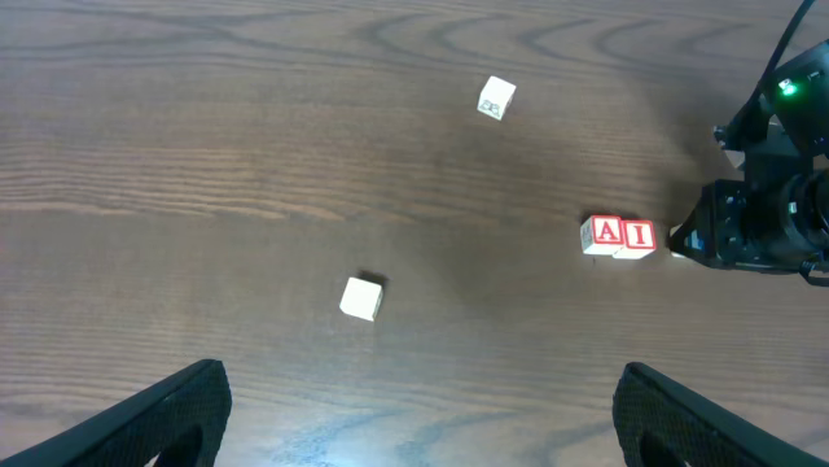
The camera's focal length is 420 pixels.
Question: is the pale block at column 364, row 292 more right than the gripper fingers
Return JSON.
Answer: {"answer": false}

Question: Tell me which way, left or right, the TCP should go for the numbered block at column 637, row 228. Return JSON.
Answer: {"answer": "right"}

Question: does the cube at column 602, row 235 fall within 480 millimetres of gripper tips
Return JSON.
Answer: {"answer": true}

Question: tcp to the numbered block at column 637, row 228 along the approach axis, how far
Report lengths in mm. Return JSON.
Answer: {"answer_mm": 297}

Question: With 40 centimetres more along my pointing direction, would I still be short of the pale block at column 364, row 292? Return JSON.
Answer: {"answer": false}

